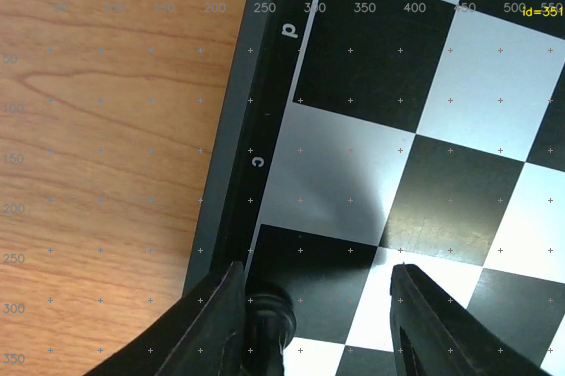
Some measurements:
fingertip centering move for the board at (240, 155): Left: 2 cm and up: 3 cm.
